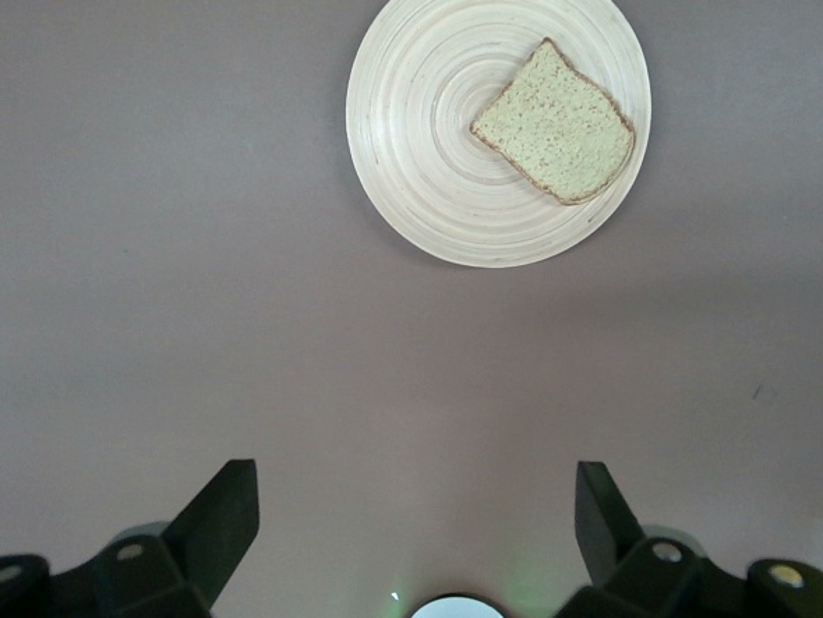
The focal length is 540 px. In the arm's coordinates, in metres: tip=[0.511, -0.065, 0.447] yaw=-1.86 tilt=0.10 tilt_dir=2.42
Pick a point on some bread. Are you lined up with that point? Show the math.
Bread: pixel (555, 124)
Spot straight below the gripper: (458, 274)
Error right in the picture ≈ 0.101 m
Error up in the picture ≈ 0.153 m
Picture right, in the arm's axes = (cos(yaw), sin(yaw)) = (cos(-1.86), sin(-1.86)) = (-0.285, -0.958)
Picture up, in the arm's axes = (-sin(yaw), cos(yaw)) = (0.958, -0.285)
Move = error right × picture right + error up × picture up = 0.101 × (-0.285, -0.958) + 0.153 × (0.958, -0.285) = (0.118, -0.140) m
New position = tip + move = (0.511, -0.065) + (0.118, -0.140) = (0.629, -0.205) m
Distance to move = √(0.118² + (-0.140)²) = 0.183 m
Lined up (within 0.02 m)? 0.183 ≥ 0.02, so no
